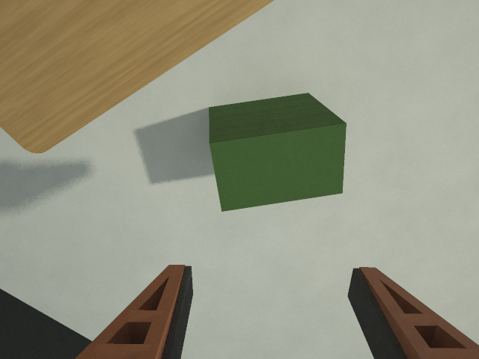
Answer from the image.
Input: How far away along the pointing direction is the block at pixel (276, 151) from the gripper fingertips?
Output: 4.0 inches
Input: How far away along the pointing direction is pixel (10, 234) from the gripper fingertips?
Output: 6.6 inches
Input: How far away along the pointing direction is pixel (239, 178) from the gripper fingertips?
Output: 4.0 inches
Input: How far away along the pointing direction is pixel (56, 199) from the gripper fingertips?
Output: 6.6 inches
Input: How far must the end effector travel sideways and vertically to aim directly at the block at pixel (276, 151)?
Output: 0.5 inches to the right, 0.3 inches up
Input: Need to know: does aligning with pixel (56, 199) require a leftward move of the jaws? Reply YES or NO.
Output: YES
